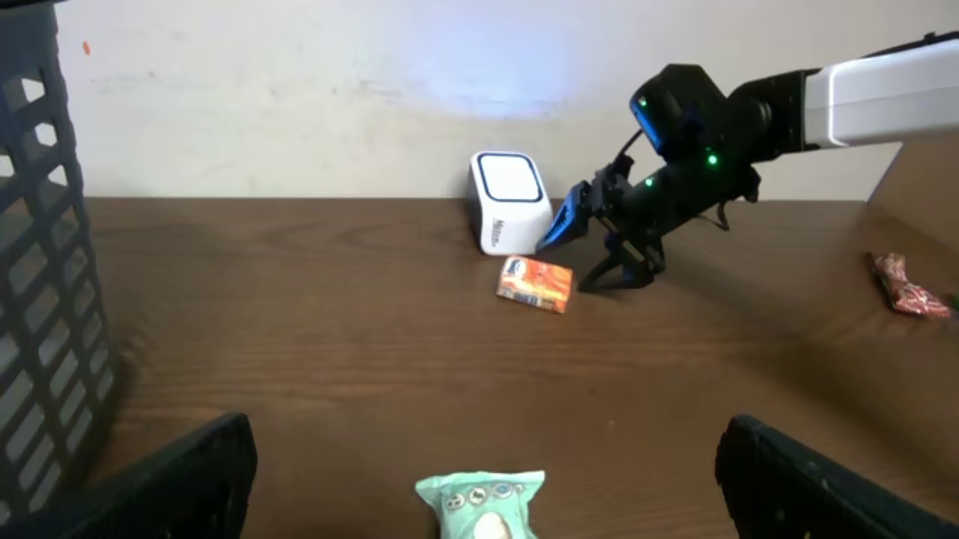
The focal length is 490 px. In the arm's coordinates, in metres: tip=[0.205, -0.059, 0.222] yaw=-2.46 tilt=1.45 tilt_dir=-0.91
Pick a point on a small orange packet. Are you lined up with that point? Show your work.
Small orange packet: at (534, 282)
Where the gripper would land if lowered vertically: below the picture
Gap right in the picture ≈ 0.089 m
Gap up in the picture ≈ 0.377 m
Picture right, in the arm's axes = (cos(yaw), sin(yaw)) = (cos(-2.46), sin(-2.46)) = (-0.777, -0.630)
Picture up, in the arm's axes = (-sin(yaw), cos(yaw)) = (0.630, -0.777)
Move = gap right × picture right + gap up × picture up = 0.089 × (-0.777, -0.630) + 0.377 × (0.630, -0.777) = (0.168, -0.349) m
Goal = tip + move = (0.205, -0.059) + (0.168, -0.349) = (0.373, -0.408) m
Distance to move = √(0.168² + (-0.349)²) = 0.387 m
Lined up (within 0.02 m)? 0.387 ≥ 0.02, so no
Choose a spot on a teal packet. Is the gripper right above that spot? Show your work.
Teal packet: at (477, 500)
Where the gripper would land if lowered vertically: below the picture
Gap right in the picture ≈ 0.029 m
Gap up in the picture ≈ 0.115 m
Picture right, in the arm's axes = (cos(yaw), sin(yaw)) = (cos(-2.46), sin(-2.46)) = (-0.777, -0.630)
Picture up, in the arm's axes = (-sin(yaw), cos(yaw)) = (0.630, -0.777)
Move = gap right × picture right + gap up × picture up = 0.029 × (-0.777, -0.630) + 0.115 × (0.630, -0.777) = (0.050, -0.108) m
Goal = tip + move = (0.205, -0.059) + (0.050, -0.108) = (0.255, -0.167) m
Distance to move = √(0.050² + (-0.108)²) = 0.119 m
Lined up (within 0.02 m)? 0.119 ≥ 0.02, so no
